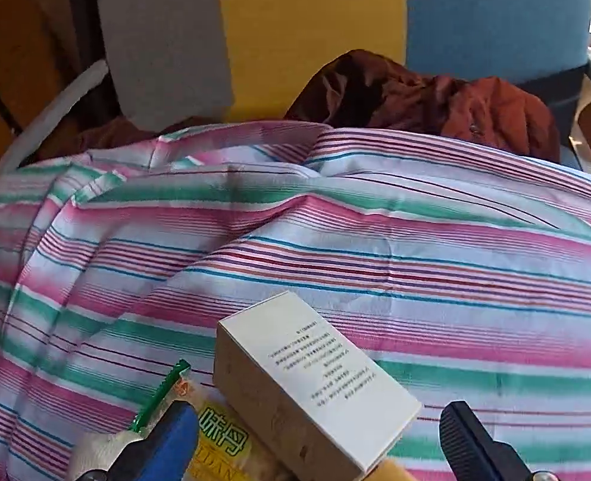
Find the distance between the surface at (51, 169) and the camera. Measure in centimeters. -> 42.3 cm.
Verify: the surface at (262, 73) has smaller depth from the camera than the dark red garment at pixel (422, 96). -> No.
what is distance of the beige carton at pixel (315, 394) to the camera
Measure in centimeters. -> 14.5 cm.
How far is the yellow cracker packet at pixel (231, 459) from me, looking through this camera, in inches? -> 6.6 in.
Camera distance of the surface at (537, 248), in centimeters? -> 23.9 cm.
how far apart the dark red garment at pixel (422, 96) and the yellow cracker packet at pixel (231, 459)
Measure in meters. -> 0.425 m.
